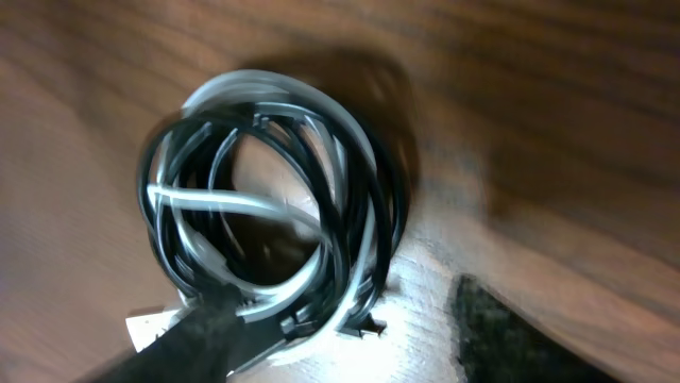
camera depth of the spot at pixel column 550, row 54 (centimeters): 9.8
the spot at pixel column 92, row 114 z-depth (centimeters): 16.2
distance the spot at pixel column 92, row 114 to the spot at pixel column 273, row 335 (centimeters): 13.4
distance the spot at pixel column 337, row 283 to the spot at pixel column 24, row 212 (centimeters): 20.3
sensor-to-spot at pixel column 273, row 335 distance (centimeters): 12.3
Euclidean distance the spot at pixel column 75, row 256 to the spot at pixel column 600, row 59 (centimeters): 25.6
nearest pick (the spot at pixel column 600, row 59, the spot at pixel column 75, row 256): spot at pixel column 600, row 59
the spot at pixel column 337, row 283 depth from viewpoint (centimeters): 11.3
